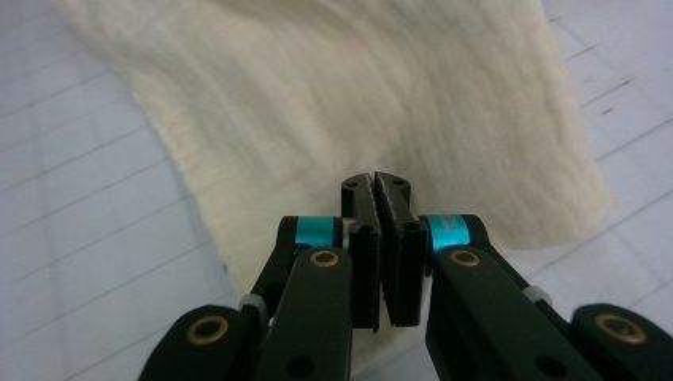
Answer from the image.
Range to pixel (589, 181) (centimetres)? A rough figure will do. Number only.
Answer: 11
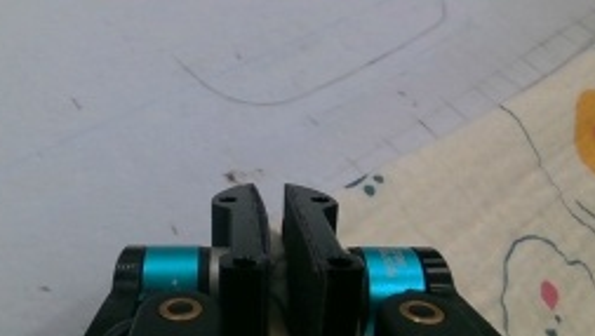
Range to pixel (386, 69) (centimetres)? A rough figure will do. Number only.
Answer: 22
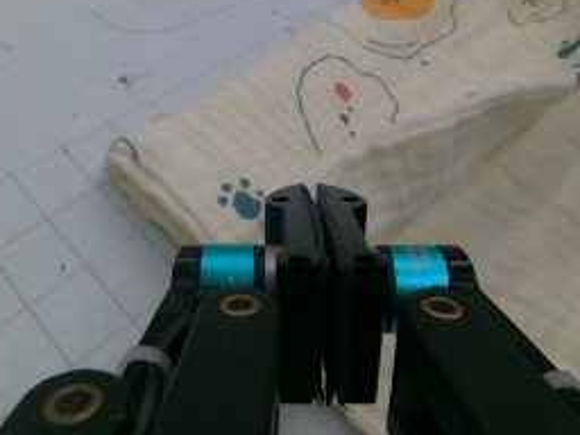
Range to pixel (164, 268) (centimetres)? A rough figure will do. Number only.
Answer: 15
